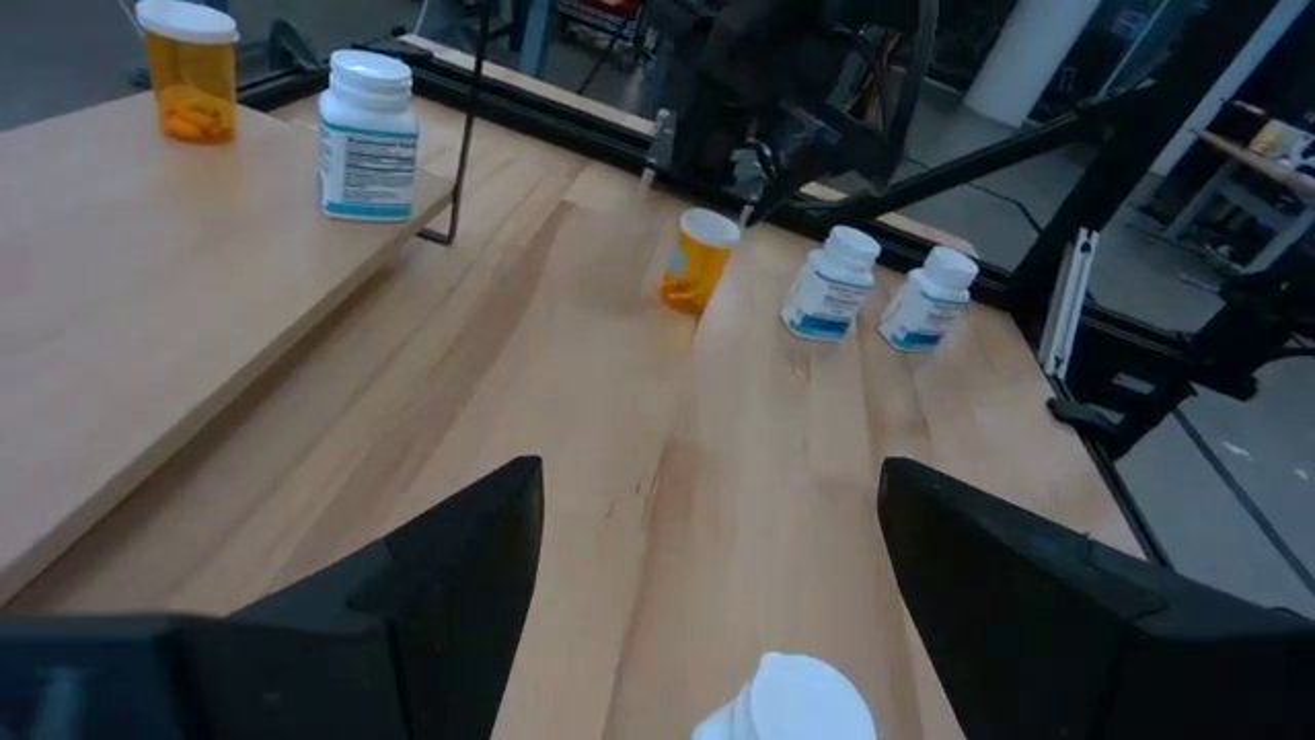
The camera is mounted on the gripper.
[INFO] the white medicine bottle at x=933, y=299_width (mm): 49
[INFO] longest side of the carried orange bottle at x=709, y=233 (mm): 74
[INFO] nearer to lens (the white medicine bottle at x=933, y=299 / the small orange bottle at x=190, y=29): small orange bottle
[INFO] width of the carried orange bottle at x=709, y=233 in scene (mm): 36
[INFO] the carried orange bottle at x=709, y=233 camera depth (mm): 482
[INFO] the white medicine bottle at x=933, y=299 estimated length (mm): 88
